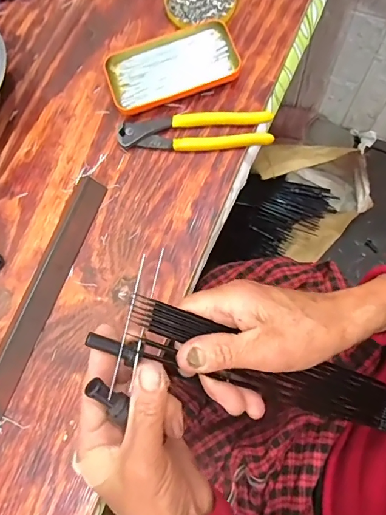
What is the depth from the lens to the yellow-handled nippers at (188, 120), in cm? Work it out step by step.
Opposite edges: (118, 141), (272, 135)
Physical size across the view: about 16.5 cm
Size in the image = sqrt((272 - 118)^2 + (141 - 135)^2) = 154 px
Focal length: about 420 px
Distance from the camera = focal length * physical size / size in the image = 420 * 16.5 / 154 = 45.0 cm
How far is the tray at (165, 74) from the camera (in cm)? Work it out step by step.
Opposite edges: (110, 89), (235, 47)
Physical size across the view: about 14.6 cm
Size in the image = sqrt((235 - 110)^2 + (89 - 47)^2) = 132 px
Distance from the camera = focal length * physical size / size in the image = 420 * 14.6 / 132 = 46.5 cm
